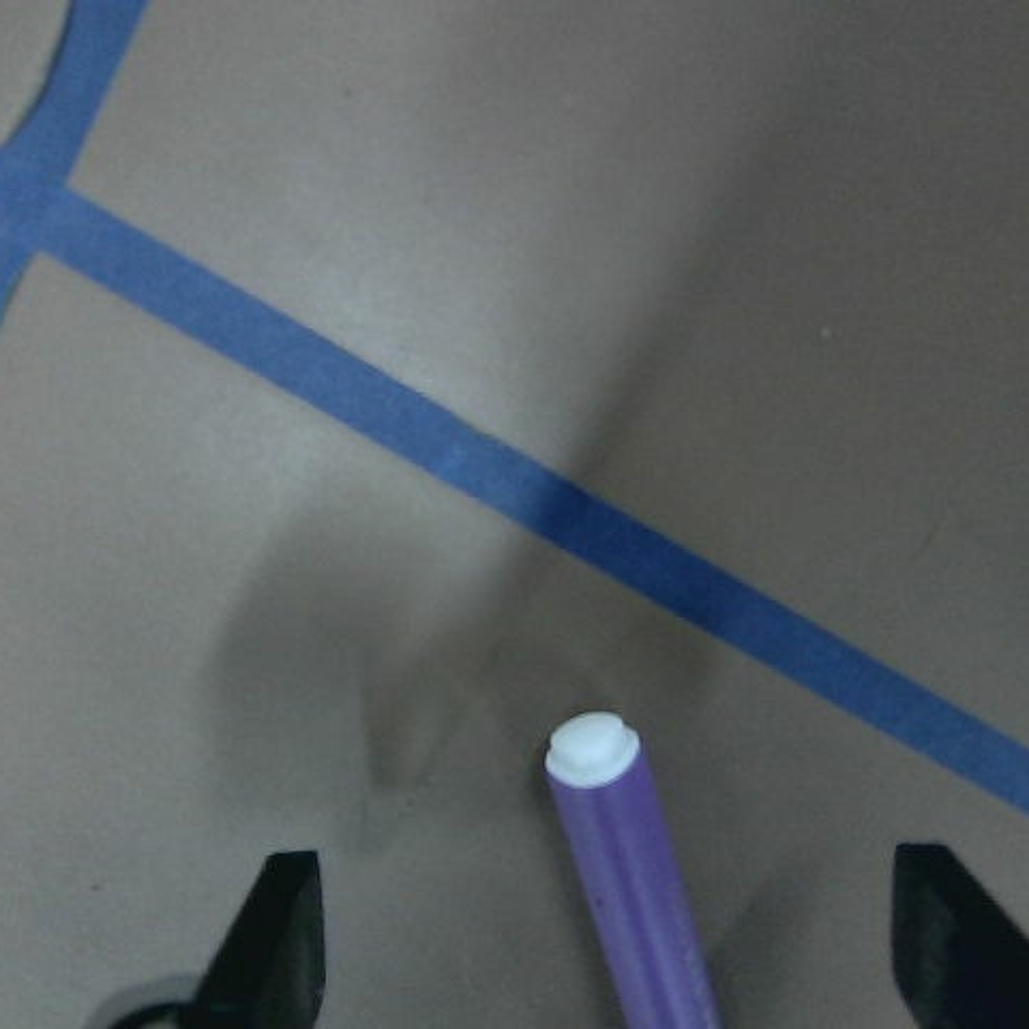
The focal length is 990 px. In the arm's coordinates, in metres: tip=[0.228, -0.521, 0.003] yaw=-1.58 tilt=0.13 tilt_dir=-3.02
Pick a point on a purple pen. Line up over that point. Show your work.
Purple pen: at (597, 762)
Where the gripper would land: (601, 871)
Error right in the picture ≈ 0.000 m
Error up in the picture ≈ 0.020 m
Picture right, in the arm's axes = (cos(yaw), sin(yaw)) = (cos(-1.58), sin(-1.58)) = (-0.009, -1.000)
Picture up, in the arm's axes = (-sin(yaw), cos(yaw)) = (1.000, -0.009)
Move = error right · picture right + error up · picture up = 0.000 · (-0.009, -1.000) + 0.020 · (1.000, -0.009) = (0.020, 0.000) m
Goal = tip + move = (0.228, -0.521) + (0.020, 0.000) = (0.248, -0.521) m
Length of the move = √(0.020² + 0.000²) = 0.02000 m
Lined up to begin with (within 0.02 m)? 0.02000 ≥ 0.02, so no
